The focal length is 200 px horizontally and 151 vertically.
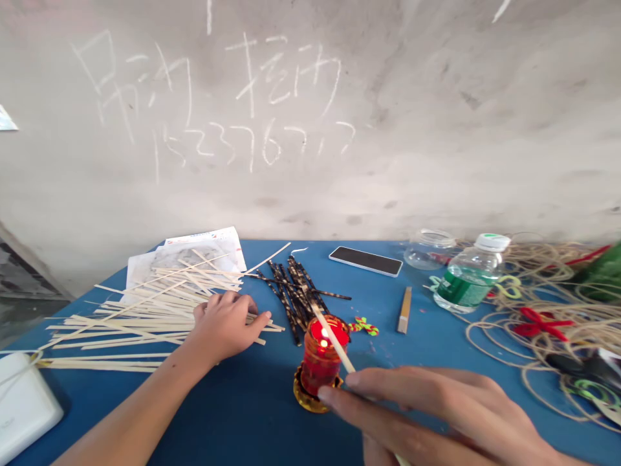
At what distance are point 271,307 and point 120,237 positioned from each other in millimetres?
694

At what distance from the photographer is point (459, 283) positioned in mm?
367

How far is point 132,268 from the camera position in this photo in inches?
18.00

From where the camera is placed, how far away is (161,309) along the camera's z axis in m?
0.336

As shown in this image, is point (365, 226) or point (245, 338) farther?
point (365, 226)

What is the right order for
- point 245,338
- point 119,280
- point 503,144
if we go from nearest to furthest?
point 245,338, point 119,280, point 503,144

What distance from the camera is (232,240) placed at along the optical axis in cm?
63.3

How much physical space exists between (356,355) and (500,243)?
0.293m

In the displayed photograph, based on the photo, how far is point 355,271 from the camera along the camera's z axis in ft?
1.628

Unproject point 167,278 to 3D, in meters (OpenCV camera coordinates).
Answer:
(-0.329, 0.138, 0.425)

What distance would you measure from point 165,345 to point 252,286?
0.185 metres

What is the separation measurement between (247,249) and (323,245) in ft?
0.761

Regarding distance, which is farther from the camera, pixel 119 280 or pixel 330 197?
pixel 330 197

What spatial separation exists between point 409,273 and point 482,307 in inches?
5.32

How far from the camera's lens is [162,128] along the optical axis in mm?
467

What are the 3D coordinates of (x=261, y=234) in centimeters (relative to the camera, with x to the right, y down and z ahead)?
(-17.0, 0.8, 67.7)

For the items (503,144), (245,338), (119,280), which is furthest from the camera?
(503,144)

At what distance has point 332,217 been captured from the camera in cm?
65.0

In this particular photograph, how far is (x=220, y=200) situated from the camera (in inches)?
23.51

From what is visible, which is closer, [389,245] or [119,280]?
[119,280]

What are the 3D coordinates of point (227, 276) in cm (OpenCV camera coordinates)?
(-19.1, 13.3, 44.3)

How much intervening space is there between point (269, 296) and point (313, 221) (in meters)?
0.353

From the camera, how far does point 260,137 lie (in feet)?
1.623
